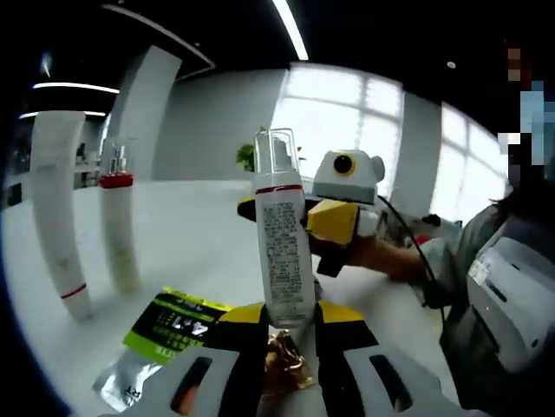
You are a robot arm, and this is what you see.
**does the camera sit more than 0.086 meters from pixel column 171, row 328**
Yes

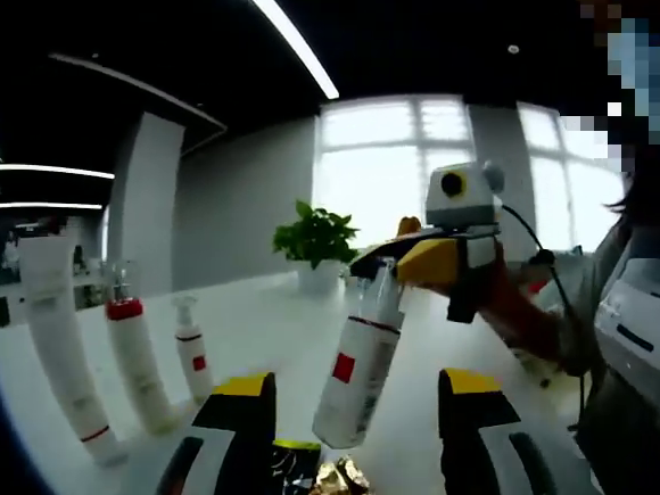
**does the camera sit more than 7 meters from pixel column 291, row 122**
No

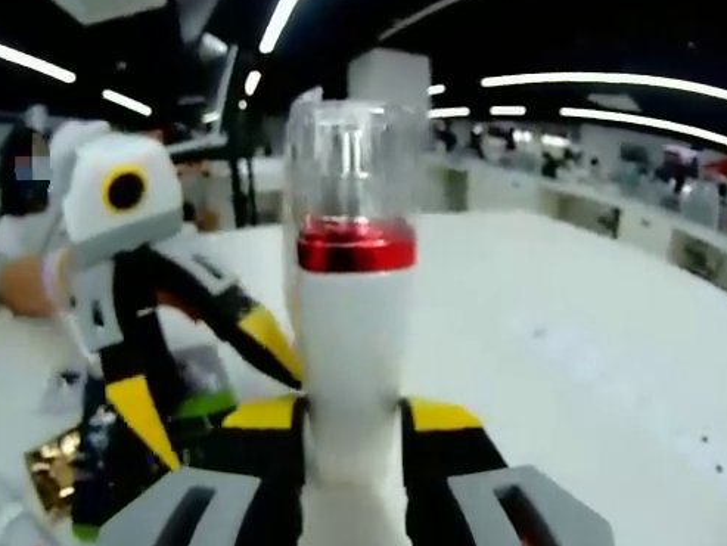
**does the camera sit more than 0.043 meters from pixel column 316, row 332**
Yes

